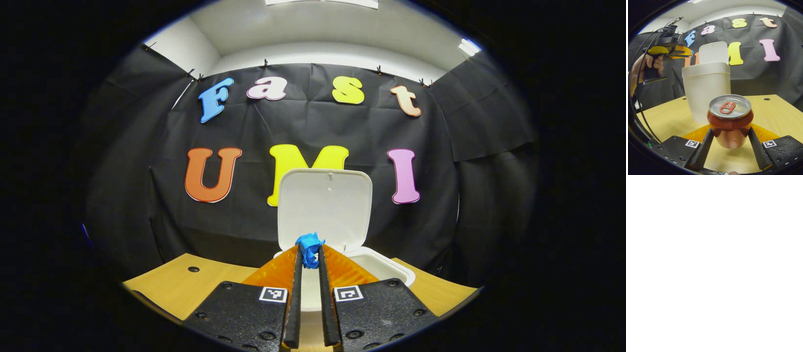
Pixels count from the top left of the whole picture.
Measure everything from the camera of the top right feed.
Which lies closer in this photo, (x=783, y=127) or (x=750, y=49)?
(x=783, y=127)

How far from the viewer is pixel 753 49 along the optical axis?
63.4 cm

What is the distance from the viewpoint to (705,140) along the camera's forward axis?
0.084m

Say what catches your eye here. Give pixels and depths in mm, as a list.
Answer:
- wooden table (782, 116): 256 mm
- bin (706, 92): 308 mm
- red pop can (730, 121): 82 mm

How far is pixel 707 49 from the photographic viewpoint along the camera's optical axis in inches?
18.14

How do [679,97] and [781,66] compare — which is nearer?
[781,66]

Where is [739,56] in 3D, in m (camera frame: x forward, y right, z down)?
(0.713, 0.230, -0.367)

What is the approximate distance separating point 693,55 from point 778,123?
1.210 m

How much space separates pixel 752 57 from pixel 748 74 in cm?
20.1

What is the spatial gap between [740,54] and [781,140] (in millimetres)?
825

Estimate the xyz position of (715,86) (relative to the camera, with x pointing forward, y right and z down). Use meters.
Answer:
(0.300, 0.000, -0.003)

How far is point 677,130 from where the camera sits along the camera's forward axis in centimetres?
30.5

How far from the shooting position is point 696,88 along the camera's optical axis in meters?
0.315

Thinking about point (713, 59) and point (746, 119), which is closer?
point (746, 119)

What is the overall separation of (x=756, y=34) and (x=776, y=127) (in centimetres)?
96.7

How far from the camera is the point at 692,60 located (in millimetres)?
998

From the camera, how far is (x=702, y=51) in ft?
1.556

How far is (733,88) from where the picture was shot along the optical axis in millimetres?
784
